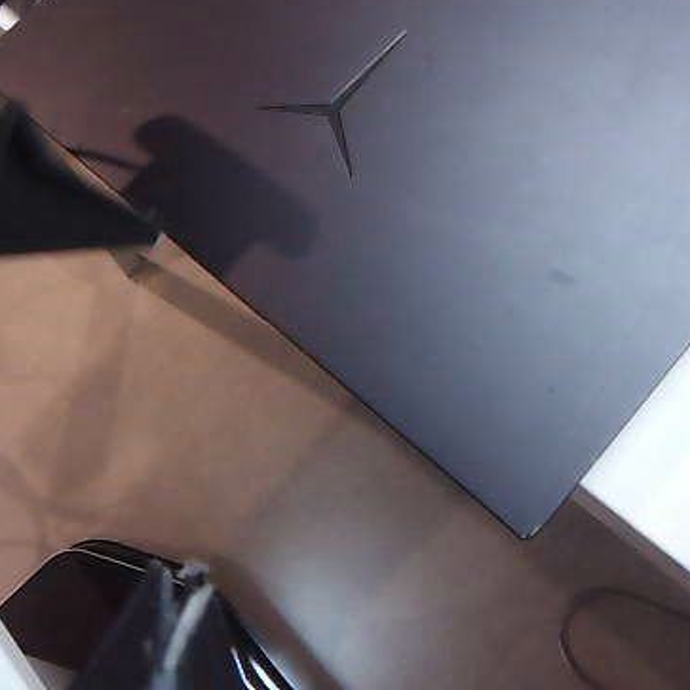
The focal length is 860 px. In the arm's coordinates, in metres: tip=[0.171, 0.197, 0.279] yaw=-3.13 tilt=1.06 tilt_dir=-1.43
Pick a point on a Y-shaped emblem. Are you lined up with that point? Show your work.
Y-shaped emblem: at (335, 111)
Going straight down, the gripper lands at: (380, 665)
Offset right in the picture: about -0.008 m
Offset up in the picture: about 0.227 m
Picture right, in the arm's axes = (cos(yaw), sin(yaw)) = (cos(-3.13), sin(-3.13)) = (-1.000, -0.012)
Picture up, in the arm's axes = (-sin(yaw), cos(yaw)) = (0.012, -1.000)
Move = offset right * picture right + offset up * picture up = -0.008 * (-1.000, -0.012) + 0.227 * (0.012, -1.000) = (0.011, -0.227) m
Goal = tip + move = (0.171, 0.197) + (0.011, -0.227) = (0.182, -0.030) m
Distance to move = sqrt(0.011^2 + (-0.227)^2) = 0.227 m
Lined up (within 0.02 m)? 0.227 >= 0.02, so no
